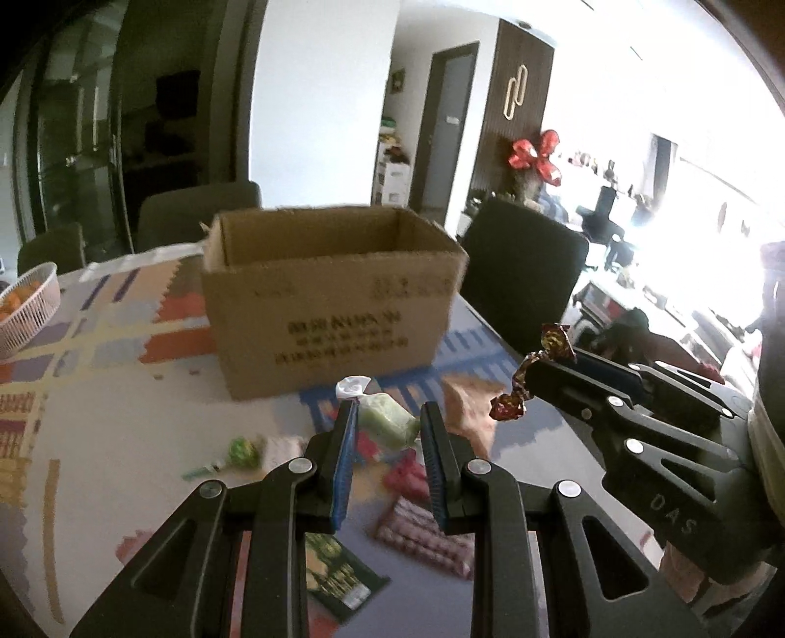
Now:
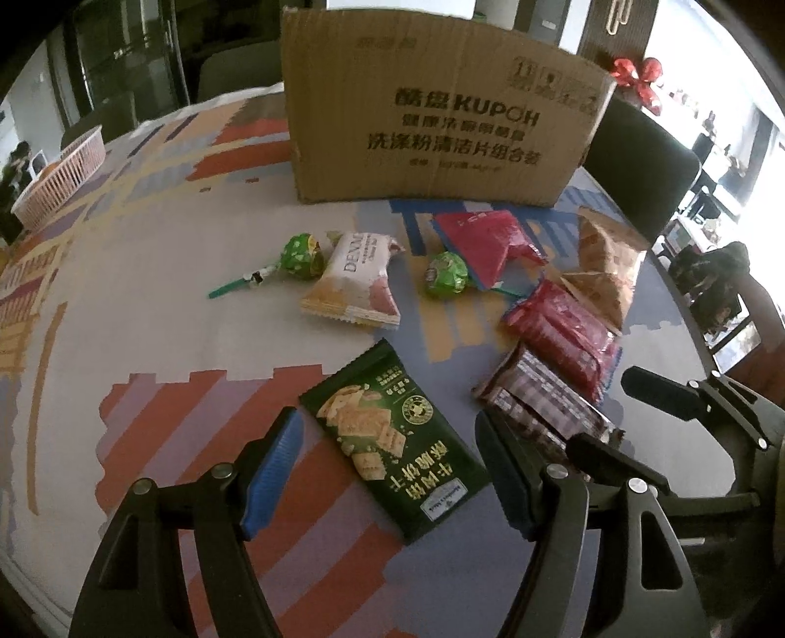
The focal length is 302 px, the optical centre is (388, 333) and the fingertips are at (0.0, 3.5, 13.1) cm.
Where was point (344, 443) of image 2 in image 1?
[299, 573]
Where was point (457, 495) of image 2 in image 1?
[364, 593]
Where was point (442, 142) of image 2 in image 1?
[328, 351]
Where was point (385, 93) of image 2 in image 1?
[280, 327]
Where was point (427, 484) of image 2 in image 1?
[343, 588]
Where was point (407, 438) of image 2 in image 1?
[328, 565]
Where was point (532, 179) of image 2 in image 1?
[407, 353]
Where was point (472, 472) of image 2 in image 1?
[372, 579]
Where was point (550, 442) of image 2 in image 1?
[426, 554]
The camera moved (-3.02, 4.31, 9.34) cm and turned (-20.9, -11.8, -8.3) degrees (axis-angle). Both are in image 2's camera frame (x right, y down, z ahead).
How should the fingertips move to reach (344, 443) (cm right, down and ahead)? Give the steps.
Match in image 1: (299, 573)
Lens distortion: too large to triangulate
Estimated depth ≈ 12.5 cm
Right of the camera ≈ -1.9 cm
Down from the camera ≈ 4.8 cm
From the fingertips = (right, down, depth) - fingertips = (-1.9, 4.8, 12.5) - (0.0, 3.5, 13.1) = (-1.9, 1.3, -0.6) cm
If I closed now, would that point be between the fingertips? maybe
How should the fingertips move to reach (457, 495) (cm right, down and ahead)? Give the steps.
Match in image 1: (364, 593)
Lens distortion: too large to triangulate
Estimated depth ≈ 11.3 cm
Right of the camera ≈ 2.9 cm
Down from the camera ≈ 6.9 cm
From the fingertips = (right, down, depth) - fingertips = (2.9, 6.9, 11.3) - (0.0, 3.5, 13.1) = (2.9, 3.4, -1.8) cm
If I closed now, would that point be between the fingertips? no
